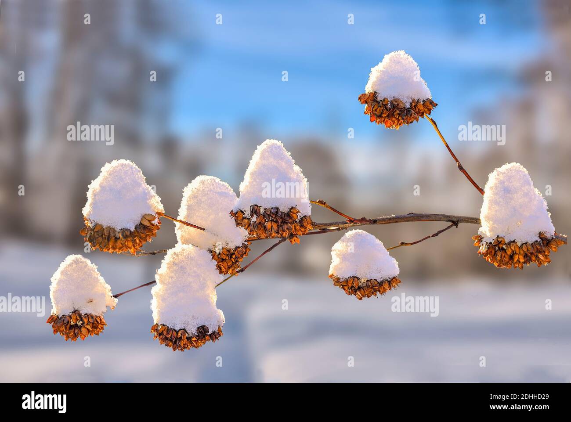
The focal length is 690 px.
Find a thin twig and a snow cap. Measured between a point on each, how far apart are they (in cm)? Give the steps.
Thin twig: at (397, 219), depth ≈ 38.6 cm
Snow cap: at (186, 290), depth ≈ 38.1 cm
Gap in the image plane ≈ 12.4 cm
Depth gap = 38.6 − 38.1 = 0.5 cm
Total distance = √(gap in the image plane² + depth gap²) = √(12.4² + 0.5²) = 12.4 cm
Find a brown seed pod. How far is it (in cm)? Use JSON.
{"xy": [517, 250], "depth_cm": 36.9}
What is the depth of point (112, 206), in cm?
35.6
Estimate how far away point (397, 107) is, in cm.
39.4
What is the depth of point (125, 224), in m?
0.355
